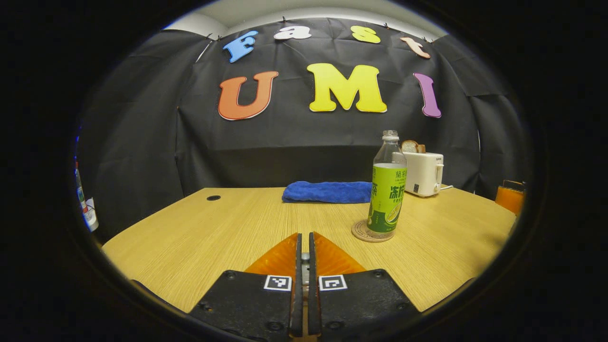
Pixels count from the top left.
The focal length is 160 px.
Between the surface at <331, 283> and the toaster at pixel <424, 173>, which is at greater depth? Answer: the toaster at pixel <424, 173>
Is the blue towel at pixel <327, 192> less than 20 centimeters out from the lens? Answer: no
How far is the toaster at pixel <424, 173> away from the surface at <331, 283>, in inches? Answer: 18.6 inches
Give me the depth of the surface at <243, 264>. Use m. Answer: 0.170 meters
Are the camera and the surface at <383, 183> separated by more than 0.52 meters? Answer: no
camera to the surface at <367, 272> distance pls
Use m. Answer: 0.067 meters
